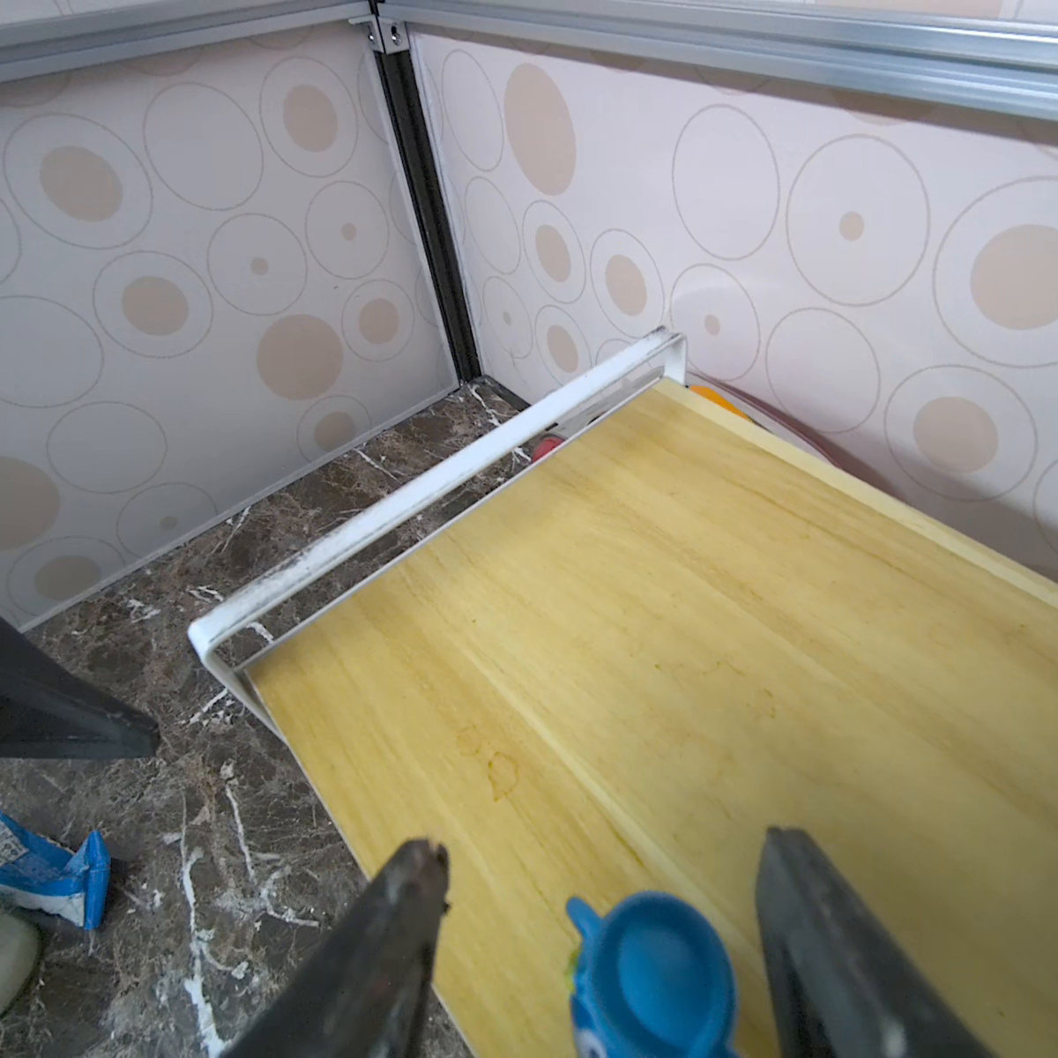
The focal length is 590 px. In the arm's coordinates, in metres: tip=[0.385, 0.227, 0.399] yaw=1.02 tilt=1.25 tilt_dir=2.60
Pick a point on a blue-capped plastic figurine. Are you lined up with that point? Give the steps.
Blue-capped plastic figurine: pixel (653, 975)
Where the gripper would land, going straight down: (608, 876)
Offset right in the picture: about 0.006 m
Offset up in the picture: about -0.012 m
Picture right, in the arm's axes = (cos(yaw), sin(yaw)) = (cos(1.02), sin(1.02)) = (0.523, 0.852)
Picture up, in the arm's axes = (-sin(yaw), cos(yaw)) = (-0.852, 0.523)
Move = offset right * picture right + offset up * picture up = 0.006 * (0.523, 0.852) + (-0.012) * (-0.852, 0.523) = (0.013, -0.001) m
New position = tip + move = (0.385, 0.227) + (0.013, -0.001) = (0.398, 0.226) m
Length of the move = sqrt(0.013^2 + (-0.001)^2) = 0.013 m
Lined up (within 0.02 m)? 0.013 < 0.02, so yes
